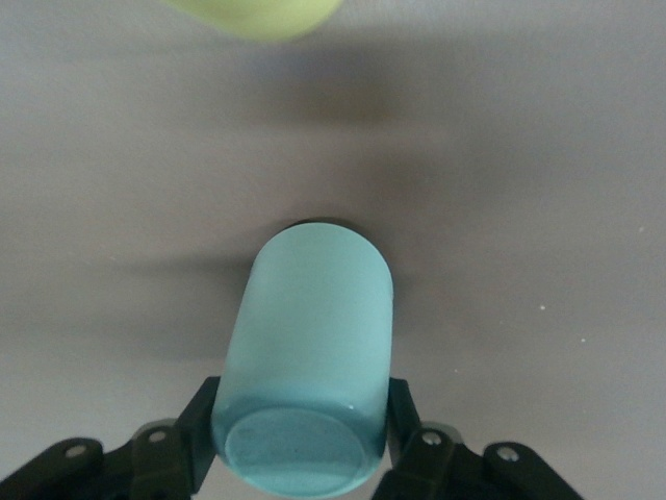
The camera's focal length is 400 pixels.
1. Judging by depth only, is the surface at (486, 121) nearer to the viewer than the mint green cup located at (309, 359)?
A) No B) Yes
A
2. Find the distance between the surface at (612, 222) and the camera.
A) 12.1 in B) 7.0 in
B
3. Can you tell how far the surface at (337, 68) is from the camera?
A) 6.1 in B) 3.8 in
A
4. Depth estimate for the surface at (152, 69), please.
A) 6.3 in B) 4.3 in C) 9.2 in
A
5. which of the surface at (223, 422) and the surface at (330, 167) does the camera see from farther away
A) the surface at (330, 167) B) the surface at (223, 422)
A
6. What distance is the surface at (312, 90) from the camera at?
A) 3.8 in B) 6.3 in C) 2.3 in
B
